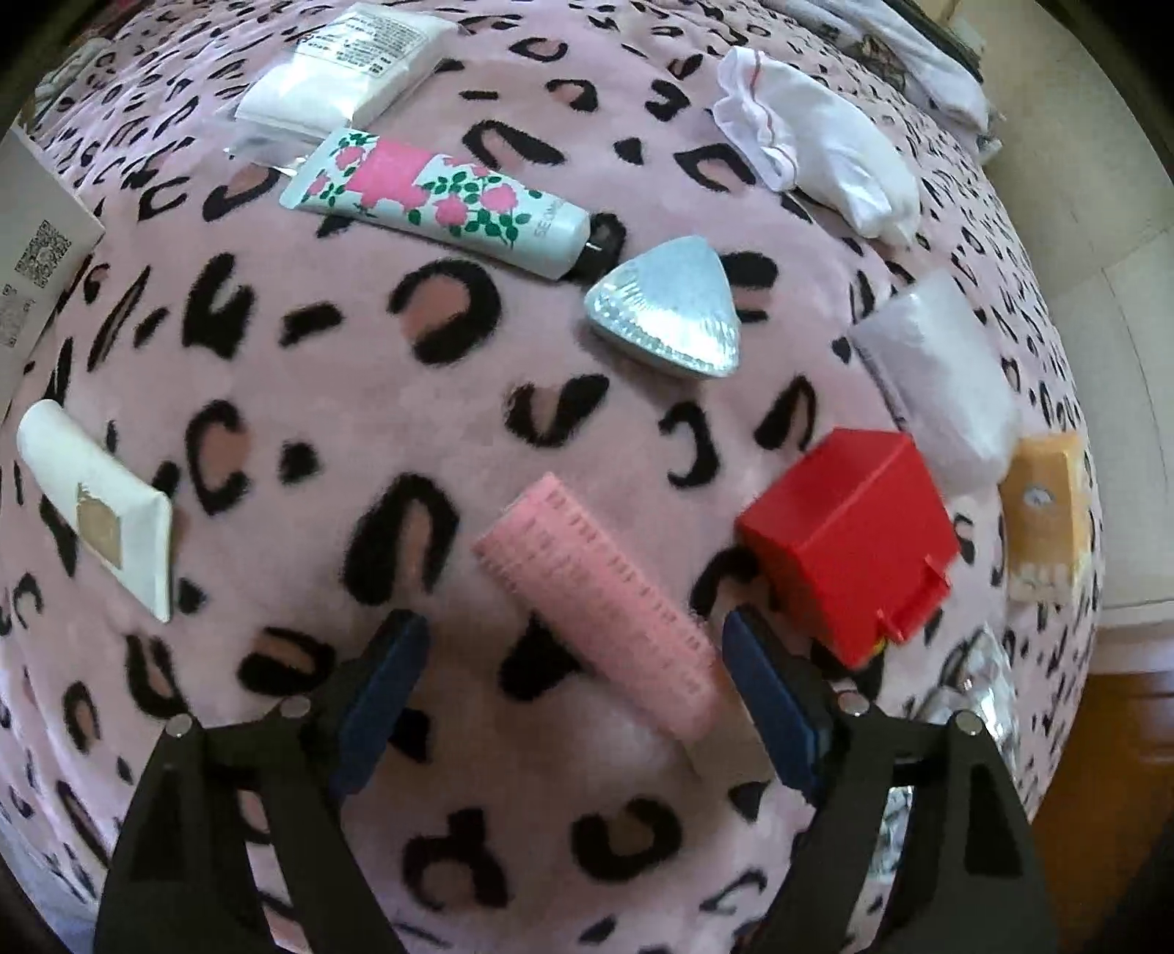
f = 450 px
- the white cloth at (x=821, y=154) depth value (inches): 5
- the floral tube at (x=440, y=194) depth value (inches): 4
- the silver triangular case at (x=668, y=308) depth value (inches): 4
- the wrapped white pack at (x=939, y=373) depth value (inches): 5
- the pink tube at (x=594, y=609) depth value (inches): 4
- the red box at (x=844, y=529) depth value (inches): 4
